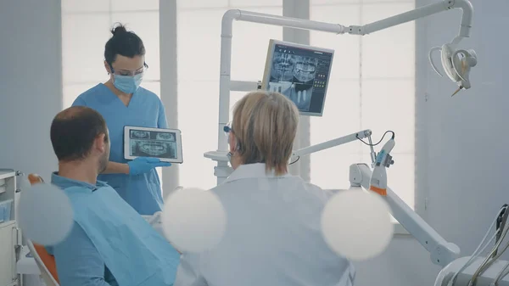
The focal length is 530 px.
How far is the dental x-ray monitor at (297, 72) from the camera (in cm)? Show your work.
Opposite edges: (313, 46), (300, 114)
Real size ≈ 26.7 cm
Apparent size = √((313 - 300)² + (114 - 46)²) = 69 px
Depth = focal length × real size / apparent size = 530 × 26.7 / 69 = 205.1 cm
